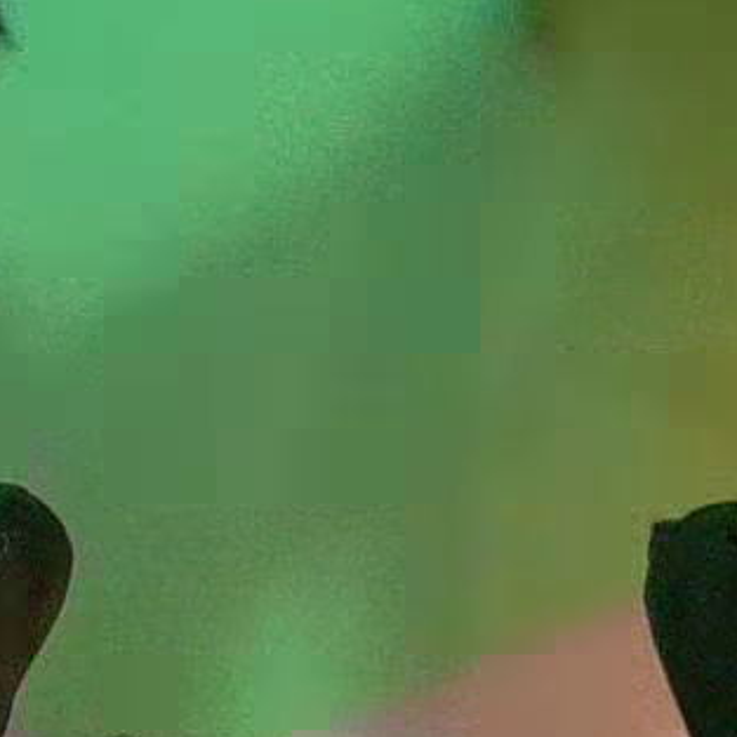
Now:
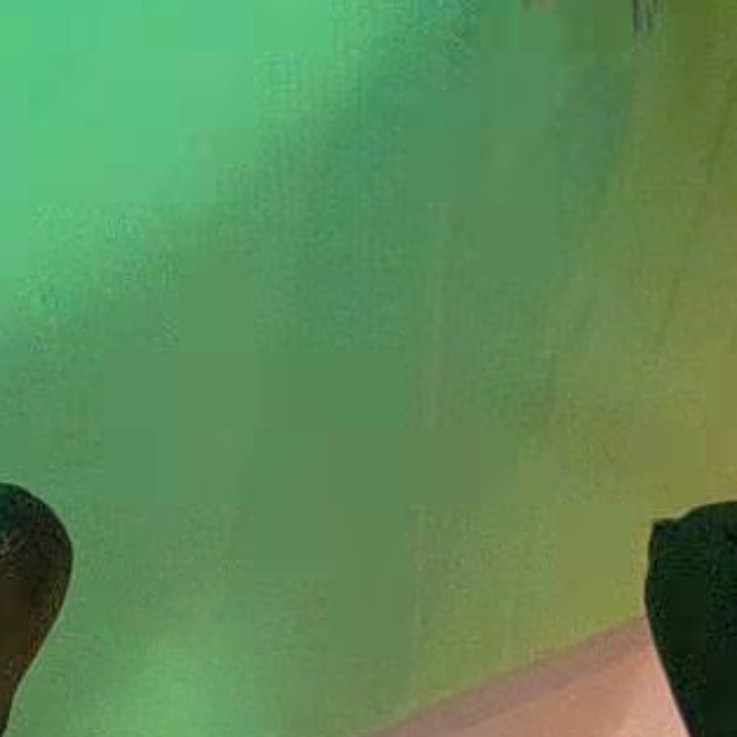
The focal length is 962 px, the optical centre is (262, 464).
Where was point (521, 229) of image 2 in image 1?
[618, 198]
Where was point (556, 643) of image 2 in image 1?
hidden
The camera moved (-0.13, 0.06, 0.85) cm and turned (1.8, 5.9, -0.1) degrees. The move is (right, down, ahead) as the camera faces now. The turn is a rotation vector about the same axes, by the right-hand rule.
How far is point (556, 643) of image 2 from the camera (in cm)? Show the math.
Match in image 1: hidden, so can't triangulate
Depth by eye: about 40.4 cm
